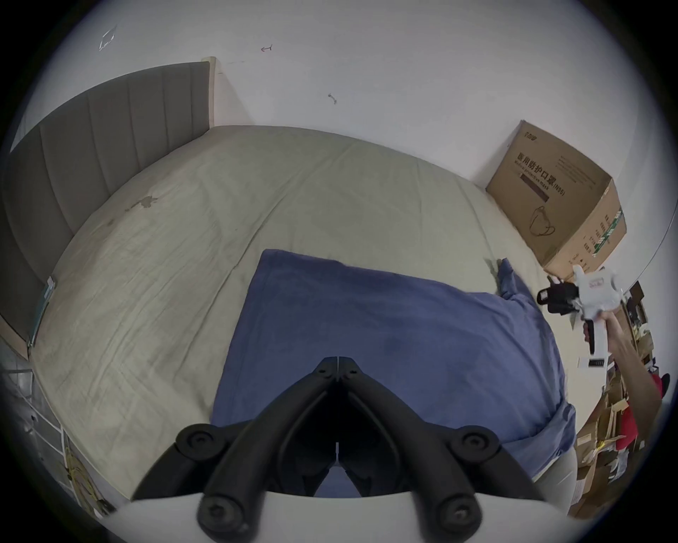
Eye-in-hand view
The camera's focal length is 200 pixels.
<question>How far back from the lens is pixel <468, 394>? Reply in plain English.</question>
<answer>The depth of pixel <468, 394> is 194 mm.</answer>
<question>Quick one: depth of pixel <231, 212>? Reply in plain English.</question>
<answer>The picture puts pixel <231, 212> at a depth of 311 mm.</answer>
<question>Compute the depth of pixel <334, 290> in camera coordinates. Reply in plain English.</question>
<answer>Looking through the camera, pixel <334, 290> is about 256 mm away.</answer>
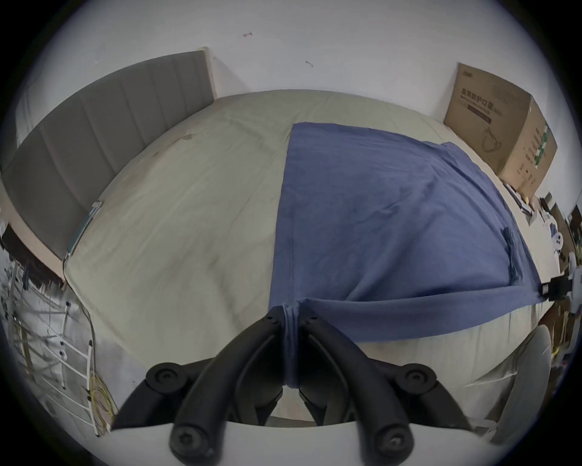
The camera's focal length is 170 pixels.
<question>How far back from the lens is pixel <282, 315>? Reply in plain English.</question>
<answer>The depth of pixel <282, 315> is 93 mm.</answer>
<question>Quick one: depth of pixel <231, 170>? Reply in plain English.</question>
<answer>The picture puts pixel <231, 170> at a depth of 264 mm.</answer>
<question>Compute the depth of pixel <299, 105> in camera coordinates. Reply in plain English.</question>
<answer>Looking through the camera, pixel <299, 105> is about 505 mm away.</answer>
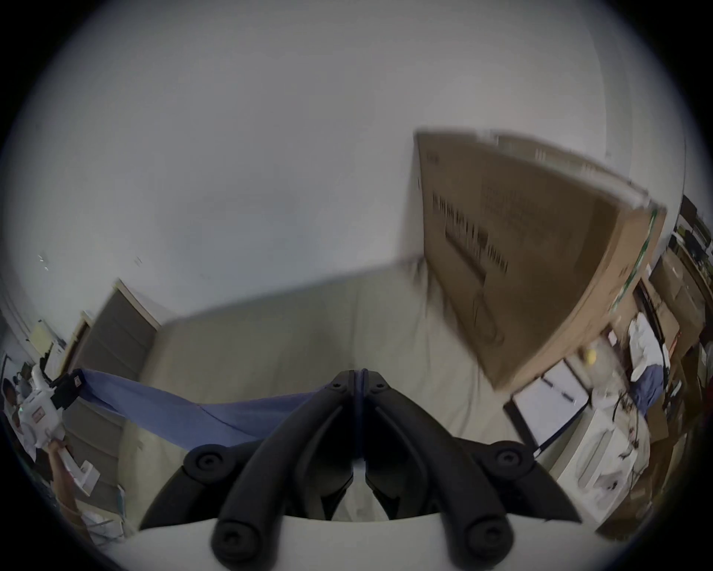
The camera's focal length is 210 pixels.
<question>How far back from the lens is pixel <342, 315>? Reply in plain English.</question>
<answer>The depth of pixel <342, 315> is 682 mm.</answer>
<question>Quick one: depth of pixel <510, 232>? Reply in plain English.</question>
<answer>The picture puts pixel <510, 232> at a depth of 289 mm.</answer>
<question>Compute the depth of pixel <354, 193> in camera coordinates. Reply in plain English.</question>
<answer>Looking through the camera, pixel <354, 193> is about 654 mm away.</answer>
